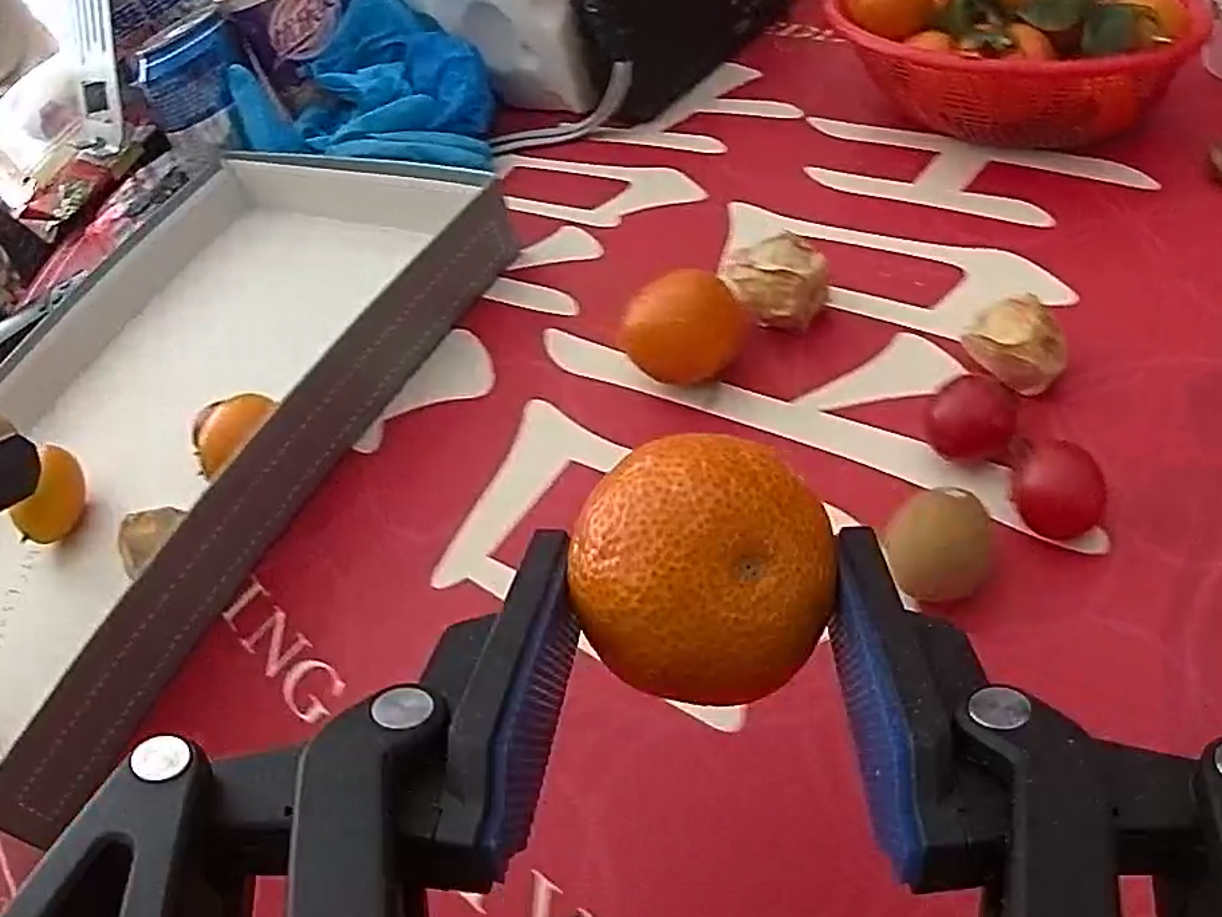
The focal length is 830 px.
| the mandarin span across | 35mm. |
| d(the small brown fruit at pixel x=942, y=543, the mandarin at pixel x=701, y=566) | 89mm. |
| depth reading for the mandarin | 99mm. |
